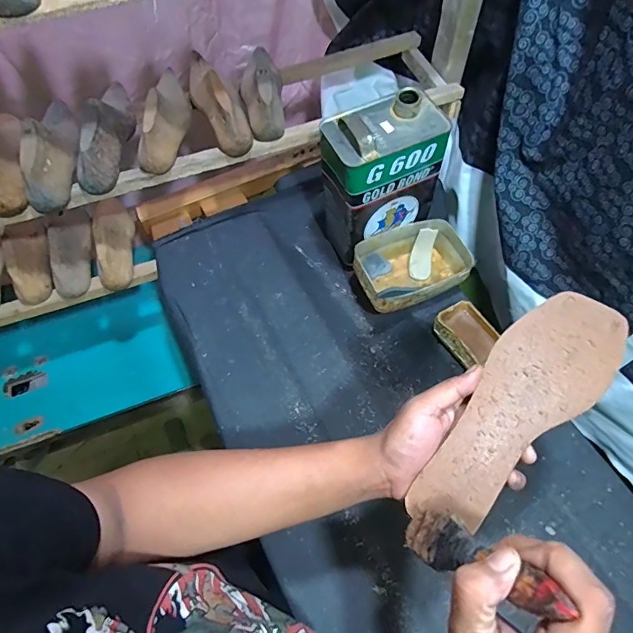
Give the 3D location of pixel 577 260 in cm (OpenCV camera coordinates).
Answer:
(43.4, -9.3, 70.5)

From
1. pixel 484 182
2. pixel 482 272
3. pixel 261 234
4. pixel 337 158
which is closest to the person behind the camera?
pixel 337 158

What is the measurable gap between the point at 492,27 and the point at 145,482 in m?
0.843

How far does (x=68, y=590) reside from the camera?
0.257 m

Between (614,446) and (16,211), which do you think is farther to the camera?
(614,446)

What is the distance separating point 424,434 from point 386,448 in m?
0.034

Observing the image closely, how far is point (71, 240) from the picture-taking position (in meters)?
0.798

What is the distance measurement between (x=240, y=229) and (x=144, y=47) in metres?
0.479

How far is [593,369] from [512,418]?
81 mm

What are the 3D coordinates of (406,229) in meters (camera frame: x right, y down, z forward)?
(0.157, -0.150, 0.736)

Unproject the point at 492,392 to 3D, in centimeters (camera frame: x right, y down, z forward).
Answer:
(15.0, 6.4, 36.1)

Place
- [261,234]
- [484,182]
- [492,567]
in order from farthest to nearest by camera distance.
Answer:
[484,182] → [261,234] → [492,567]

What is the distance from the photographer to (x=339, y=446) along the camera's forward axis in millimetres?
376

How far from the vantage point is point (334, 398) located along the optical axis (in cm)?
64.7

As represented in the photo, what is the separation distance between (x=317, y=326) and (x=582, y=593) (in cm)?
53.8

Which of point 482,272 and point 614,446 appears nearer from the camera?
point 614,446

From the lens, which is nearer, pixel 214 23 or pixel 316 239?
pixel 316 239

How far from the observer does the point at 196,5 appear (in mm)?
939

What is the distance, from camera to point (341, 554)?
1.793 feet

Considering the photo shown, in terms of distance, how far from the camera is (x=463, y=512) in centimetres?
34.6

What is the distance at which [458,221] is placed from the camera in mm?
981

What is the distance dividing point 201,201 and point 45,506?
67.1 cm

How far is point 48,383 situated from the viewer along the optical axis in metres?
0.978
